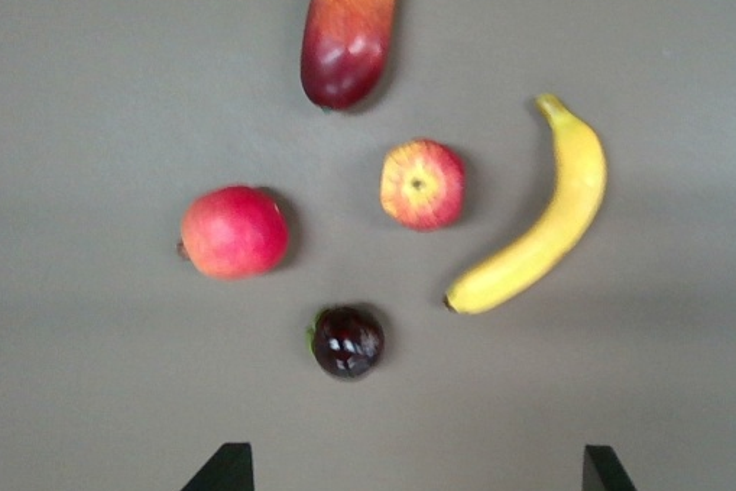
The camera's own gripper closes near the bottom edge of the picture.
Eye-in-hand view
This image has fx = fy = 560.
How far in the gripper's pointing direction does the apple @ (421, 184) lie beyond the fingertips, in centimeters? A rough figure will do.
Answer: 26 centimeters
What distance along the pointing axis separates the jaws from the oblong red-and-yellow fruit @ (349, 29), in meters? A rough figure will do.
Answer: 0.26 meters
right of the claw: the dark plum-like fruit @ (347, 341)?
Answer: no
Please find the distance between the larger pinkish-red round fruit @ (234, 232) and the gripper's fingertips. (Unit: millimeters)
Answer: 313 millimeters
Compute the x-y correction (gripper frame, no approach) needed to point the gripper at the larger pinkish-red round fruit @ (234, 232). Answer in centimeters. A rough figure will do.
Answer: left: 15 centimeters, then up: 6 centimeters
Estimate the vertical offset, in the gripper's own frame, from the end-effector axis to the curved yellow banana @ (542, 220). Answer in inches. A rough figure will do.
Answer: up: 3 inches
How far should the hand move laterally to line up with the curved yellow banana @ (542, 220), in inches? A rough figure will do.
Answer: right: 3 inches
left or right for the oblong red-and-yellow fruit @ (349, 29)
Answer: left
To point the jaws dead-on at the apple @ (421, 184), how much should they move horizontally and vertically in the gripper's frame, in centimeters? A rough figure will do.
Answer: left: 1 centimeter, then up: 10 centimeters
